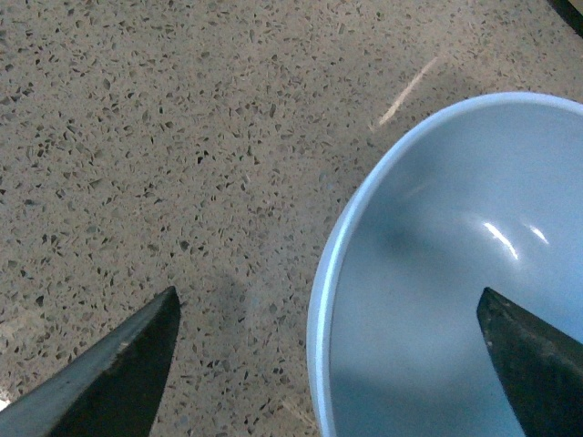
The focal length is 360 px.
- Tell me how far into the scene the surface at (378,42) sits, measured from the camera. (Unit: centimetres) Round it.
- Somewhere near 16 centimetres.
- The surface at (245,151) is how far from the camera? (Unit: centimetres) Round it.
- 13 centimetres.
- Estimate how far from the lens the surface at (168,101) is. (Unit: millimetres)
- Roughly 129 millimetres from the viewpoint.
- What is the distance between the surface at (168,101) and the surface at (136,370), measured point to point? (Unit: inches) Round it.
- I'd say 4 inches.
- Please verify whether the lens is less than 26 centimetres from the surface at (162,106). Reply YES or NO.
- YES
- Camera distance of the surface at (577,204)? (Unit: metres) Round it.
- About 0.12 metres from the camera.
